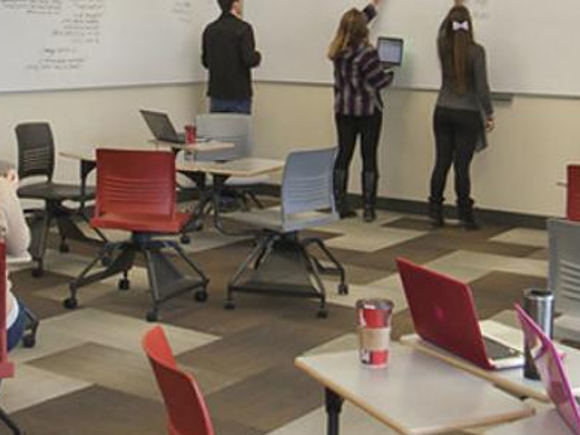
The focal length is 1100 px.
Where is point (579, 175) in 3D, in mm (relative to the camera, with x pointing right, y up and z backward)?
(1426, 206, -5465)

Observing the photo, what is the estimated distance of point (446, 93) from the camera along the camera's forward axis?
854 centimetres

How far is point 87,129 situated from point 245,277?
2.50 metres

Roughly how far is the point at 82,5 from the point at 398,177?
9.90 feet

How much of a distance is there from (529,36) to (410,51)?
3.45 ft

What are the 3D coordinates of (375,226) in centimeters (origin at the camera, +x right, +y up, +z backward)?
(68, -7, -876)

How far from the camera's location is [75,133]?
8.50m

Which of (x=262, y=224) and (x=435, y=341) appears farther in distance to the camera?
(x=262, y=224)

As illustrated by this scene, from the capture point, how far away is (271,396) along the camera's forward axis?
15.2 feet

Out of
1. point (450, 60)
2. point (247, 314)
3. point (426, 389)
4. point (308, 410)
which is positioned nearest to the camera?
point (426, 389)

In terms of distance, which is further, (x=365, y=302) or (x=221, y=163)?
(x=221, y=163)

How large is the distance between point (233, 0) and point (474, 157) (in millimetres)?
2323

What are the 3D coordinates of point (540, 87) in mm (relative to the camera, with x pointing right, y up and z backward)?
(1924, 1000, -8514)

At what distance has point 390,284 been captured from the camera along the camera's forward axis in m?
6.73

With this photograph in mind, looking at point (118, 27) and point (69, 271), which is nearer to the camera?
point (69, 271)

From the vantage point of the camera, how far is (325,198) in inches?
246

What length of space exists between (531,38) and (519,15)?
20cm

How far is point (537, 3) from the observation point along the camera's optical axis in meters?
8.42

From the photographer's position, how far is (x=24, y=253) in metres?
3.69

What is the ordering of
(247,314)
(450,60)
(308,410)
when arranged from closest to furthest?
(308,410)
(247,314)
(450,60)

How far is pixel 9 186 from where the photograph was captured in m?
3.69

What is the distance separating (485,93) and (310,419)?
4.59m

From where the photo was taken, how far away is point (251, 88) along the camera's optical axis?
9395 millimetres
